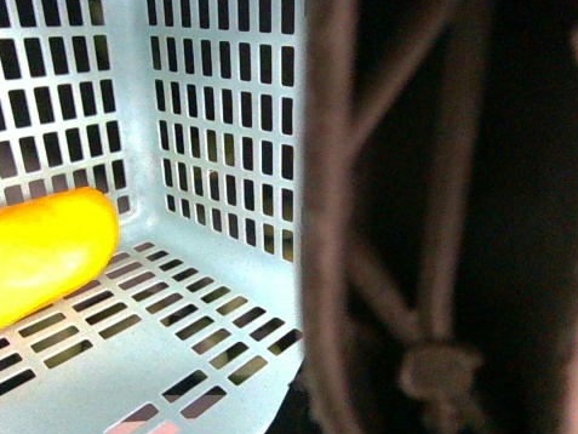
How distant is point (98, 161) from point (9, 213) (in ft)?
0.23

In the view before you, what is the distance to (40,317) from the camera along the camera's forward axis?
27.3 cm

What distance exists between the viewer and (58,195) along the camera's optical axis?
0.941ft

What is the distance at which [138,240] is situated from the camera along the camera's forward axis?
13.44 inches

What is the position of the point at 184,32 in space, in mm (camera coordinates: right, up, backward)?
(-60, 107, -282)

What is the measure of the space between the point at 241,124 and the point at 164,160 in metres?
0.08

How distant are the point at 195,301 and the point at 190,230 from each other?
61 millimetres

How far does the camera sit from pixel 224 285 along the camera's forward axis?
30.7cm

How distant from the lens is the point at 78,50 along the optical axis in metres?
0.29

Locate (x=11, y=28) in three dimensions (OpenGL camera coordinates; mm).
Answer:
(-143, 98, -257)

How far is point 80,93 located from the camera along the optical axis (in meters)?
0.29

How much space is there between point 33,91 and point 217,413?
200mm

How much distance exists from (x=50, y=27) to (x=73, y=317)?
0.16m

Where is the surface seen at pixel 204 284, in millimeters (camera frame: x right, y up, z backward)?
(-53, -42, -310)

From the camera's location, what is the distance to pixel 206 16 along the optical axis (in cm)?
26.9

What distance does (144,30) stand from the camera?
30.1 centimetres

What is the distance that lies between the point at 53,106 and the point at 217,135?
0.09m

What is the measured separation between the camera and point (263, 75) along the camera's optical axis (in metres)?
0.26
